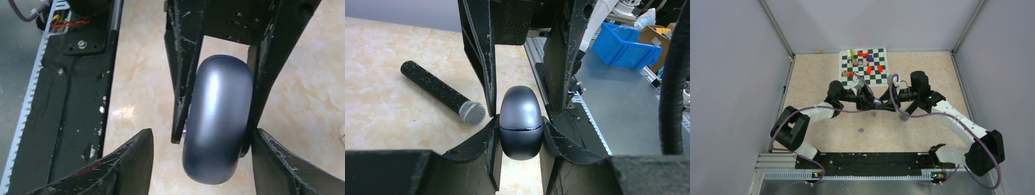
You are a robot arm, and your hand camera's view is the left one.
[request] Camera distance of the spot at <9, 152>? Report lengths in mm. Roughly is fine. Just the number.
[reply] 434
[request] What's the distance to the spot at <227, 162> from the camera position? Report lengths in mm. Roughly is fine. Just the number.
[reply] 128
[request] how far is it the spot at <242, 63> to the spot at <330, 73>
Report lengths in mm. Roughly is fine. Just the number.
[reply] 312
[request] Tell me if the spot at <86, 101> is beyond 1000 millimetres from the camera. Write 1 for yes and 0 for no.
[reply] 0
[request] As seen in the photo, which lies farther from the camera: the spot at <87, 11> or the spot at <330, 73>?
[reply] spot at <87, 11>
[request] What's the depth of the spot at <288, 26> in this frame? Report lengths in mm. Roughly is fine. Just the number.
[reply] 132
[request] distance camera the spot at <242, 63>
Report lengths in mm. Roughly is fine. Just the number.
[reply] 133
